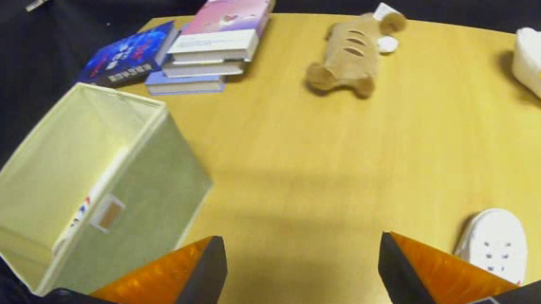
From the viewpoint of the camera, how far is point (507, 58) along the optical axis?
491 millimetres

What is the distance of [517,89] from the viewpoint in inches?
17.09

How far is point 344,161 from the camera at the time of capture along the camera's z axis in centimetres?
41.9

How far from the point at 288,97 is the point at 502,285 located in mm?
475

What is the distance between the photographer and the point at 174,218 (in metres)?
0.374

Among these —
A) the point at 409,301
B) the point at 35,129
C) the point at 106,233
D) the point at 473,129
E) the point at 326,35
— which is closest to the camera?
the point at 409,301

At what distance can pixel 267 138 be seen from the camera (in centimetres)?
47.1

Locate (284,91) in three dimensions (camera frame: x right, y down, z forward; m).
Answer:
(0.023, -0.121, 0.533)

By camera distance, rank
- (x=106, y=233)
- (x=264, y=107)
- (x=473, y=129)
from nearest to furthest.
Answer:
(x=106, y=233) → (x=473, y=129) → (x=264, y=107)

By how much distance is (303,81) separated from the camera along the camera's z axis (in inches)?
21.26

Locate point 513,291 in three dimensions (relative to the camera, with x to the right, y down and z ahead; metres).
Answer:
(0.076, 0.056, 0.068)

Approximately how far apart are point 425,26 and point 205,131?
21.98 inches

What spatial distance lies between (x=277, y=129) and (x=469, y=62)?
1.350ft

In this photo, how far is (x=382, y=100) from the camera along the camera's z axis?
478 millimetres

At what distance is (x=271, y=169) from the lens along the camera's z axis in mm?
434

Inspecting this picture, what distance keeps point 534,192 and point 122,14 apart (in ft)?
4.021

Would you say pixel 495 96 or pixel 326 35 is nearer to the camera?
pixel 495 96

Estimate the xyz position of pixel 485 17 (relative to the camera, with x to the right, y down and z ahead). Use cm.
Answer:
(53.7, -37.7, 57.5)

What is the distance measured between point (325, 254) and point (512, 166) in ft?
0.988

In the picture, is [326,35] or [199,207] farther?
[326,35]

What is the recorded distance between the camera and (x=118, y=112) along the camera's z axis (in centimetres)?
37.9

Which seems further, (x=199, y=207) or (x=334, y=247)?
(x=199, y=207)

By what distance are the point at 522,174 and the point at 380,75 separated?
1.038 ft
